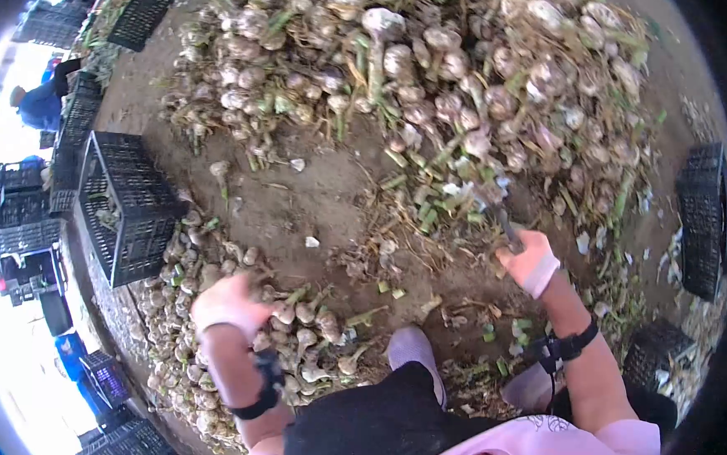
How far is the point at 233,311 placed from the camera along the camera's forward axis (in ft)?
0.929

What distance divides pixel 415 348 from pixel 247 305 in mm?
337

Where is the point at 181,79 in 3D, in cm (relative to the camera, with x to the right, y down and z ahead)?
(-40.2, -32.7, 38.5)

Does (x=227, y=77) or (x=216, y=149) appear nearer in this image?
(x=227, y=77)

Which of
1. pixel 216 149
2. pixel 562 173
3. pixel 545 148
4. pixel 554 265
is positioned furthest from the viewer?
pixel 216 149

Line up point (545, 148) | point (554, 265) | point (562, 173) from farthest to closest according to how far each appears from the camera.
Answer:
1. point (562, 173)
2. point (545, 148)
3. point (554, 265)

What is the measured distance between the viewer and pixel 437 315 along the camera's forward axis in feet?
1.575

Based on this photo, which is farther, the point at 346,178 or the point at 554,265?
the point at 346,178

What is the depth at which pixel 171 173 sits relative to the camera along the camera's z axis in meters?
0.619

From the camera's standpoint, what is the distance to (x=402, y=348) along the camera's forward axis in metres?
0.471

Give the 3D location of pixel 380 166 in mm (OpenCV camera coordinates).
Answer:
(33, -117, 480)

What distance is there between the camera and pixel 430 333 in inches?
19.14

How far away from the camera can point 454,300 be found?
1.545 ft

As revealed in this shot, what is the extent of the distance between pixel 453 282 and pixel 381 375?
28.2 centimetres

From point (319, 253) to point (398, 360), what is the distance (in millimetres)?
279

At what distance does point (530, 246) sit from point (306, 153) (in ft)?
1.459

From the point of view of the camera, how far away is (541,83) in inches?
8.28

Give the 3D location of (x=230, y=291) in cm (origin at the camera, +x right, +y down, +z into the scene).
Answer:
(-17.7, 8.7, 30.1)

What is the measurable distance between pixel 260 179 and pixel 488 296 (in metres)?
0.548

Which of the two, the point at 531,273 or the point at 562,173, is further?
the point at 562,173

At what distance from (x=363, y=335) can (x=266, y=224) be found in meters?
0.330

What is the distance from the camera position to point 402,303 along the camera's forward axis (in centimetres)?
49.3

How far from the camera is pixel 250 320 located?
292mm
